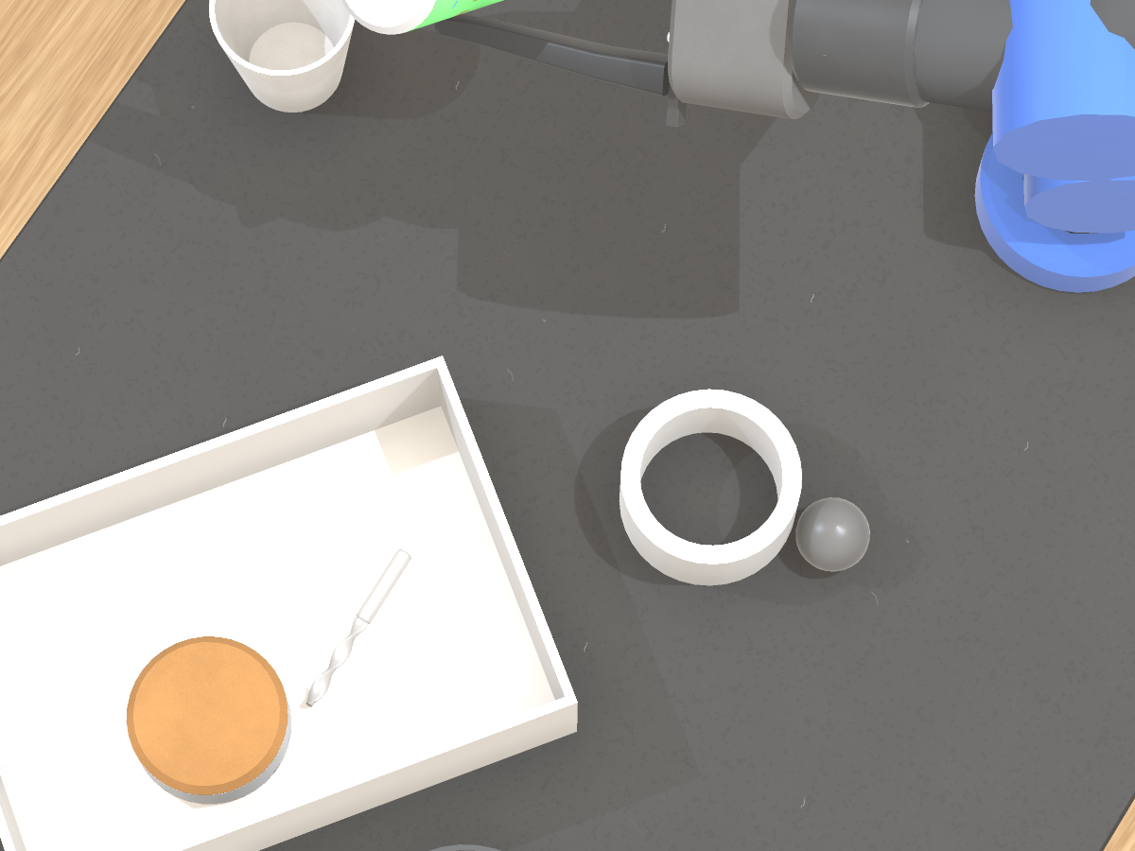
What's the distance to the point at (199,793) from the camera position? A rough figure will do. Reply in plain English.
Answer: The camera is 2.0 m from the point at (199,793).
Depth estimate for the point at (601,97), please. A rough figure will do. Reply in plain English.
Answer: 2.1 m, roughly.
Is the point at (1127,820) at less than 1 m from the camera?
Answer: no
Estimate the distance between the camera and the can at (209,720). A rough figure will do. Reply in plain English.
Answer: 2.0 m, roughly.
